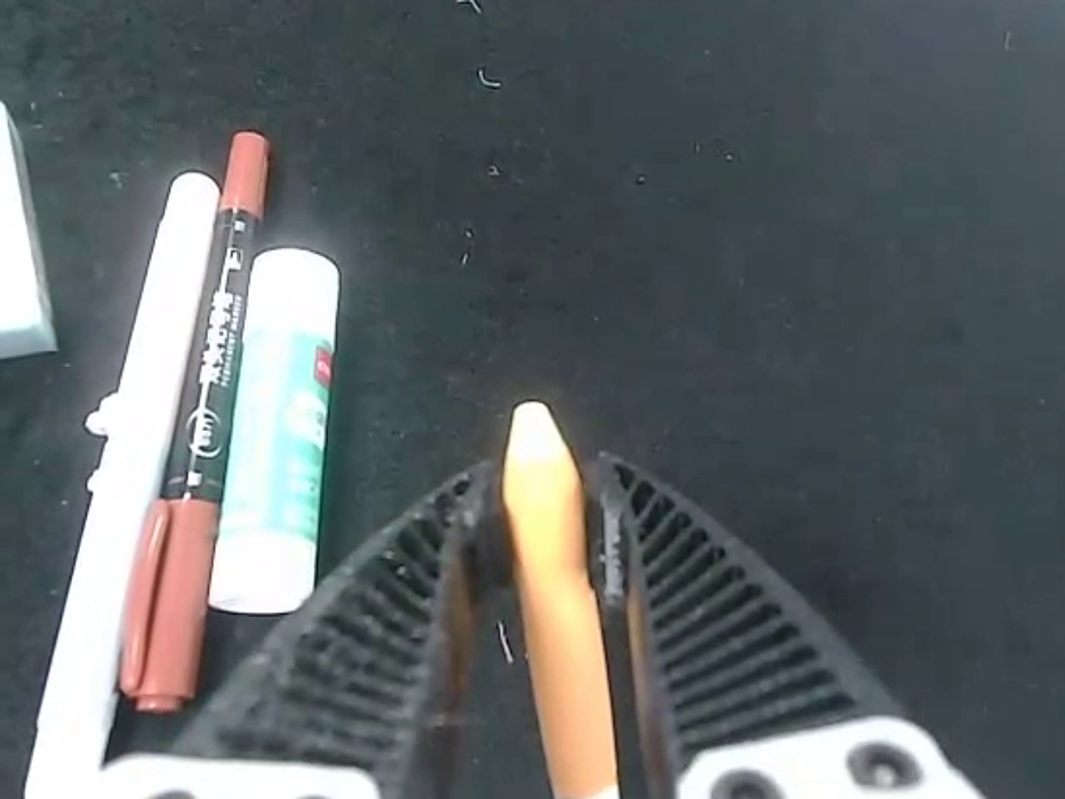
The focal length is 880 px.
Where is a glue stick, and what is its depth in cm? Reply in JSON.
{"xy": [268, 516], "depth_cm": 17.7}
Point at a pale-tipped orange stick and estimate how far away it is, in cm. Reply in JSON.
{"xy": [546, 503], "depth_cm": 13.1}
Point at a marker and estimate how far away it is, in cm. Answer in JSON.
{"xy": [165, 613], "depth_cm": 16.9}
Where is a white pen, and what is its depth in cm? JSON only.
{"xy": [136, 419], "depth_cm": 18.4}
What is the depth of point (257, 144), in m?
0.225
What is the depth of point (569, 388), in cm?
23.3
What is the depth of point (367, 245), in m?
0.233
